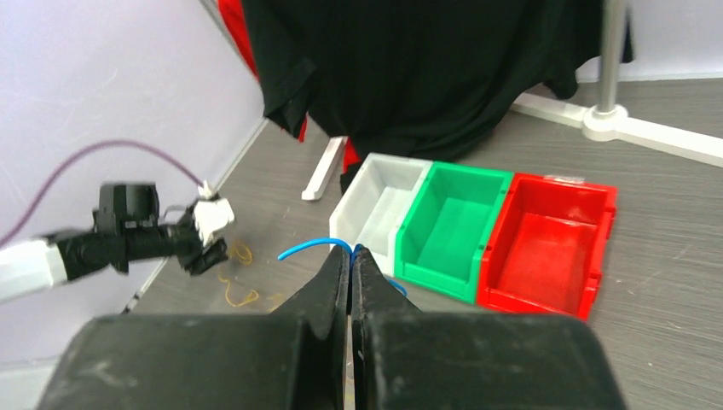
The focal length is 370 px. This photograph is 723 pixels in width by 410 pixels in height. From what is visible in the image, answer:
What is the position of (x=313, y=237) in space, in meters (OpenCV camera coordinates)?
(-0.081, 0.050, 0.681)

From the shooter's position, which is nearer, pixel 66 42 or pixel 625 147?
pixel 625 147

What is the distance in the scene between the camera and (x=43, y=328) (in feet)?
2.341

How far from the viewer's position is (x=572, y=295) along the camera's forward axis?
1.490ft

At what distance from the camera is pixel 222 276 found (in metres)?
0.712

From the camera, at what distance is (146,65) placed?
79.7cm

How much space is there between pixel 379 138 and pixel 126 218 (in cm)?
43.5

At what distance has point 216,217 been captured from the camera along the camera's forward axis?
1.872ft

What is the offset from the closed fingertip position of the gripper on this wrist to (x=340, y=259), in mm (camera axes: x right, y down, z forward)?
(-3, -1, -24)

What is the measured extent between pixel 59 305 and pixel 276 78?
66.7 cm

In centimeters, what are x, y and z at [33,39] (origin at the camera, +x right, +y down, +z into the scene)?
(-56.4, -29.6, 63.6)

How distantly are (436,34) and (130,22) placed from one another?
2.151ft

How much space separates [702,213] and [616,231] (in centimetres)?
9.5

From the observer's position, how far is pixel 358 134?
2.341 feet

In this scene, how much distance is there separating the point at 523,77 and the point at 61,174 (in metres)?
0.830

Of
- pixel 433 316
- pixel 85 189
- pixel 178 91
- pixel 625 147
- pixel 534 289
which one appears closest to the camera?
pixel 433 316

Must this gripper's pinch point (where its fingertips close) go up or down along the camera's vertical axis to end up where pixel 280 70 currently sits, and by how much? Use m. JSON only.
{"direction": "up", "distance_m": 0.191}

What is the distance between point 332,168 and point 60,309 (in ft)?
2.017

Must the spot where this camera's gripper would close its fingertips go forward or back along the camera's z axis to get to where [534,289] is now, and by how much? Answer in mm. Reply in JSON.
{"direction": "forward", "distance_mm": 326}

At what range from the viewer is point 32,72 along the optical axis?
25.25 inches

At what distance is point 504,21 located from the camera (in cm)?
47.1

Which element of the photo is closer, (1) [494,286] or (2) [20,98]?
(1) [494,286]

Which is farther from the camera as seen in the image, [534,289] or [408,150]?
[408,150]

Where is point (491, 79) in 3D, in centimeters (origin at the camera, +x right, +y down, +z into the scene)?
(19.7, -19.0, 53.9)

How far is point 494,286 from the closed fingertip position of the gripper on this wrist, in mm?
392

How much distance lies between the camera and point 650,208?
0.480 metres

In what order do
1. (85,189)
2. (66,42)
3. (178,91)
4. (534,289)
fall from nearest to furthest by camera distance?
(534,289) < (66,42) < (85,189) < (178,91)
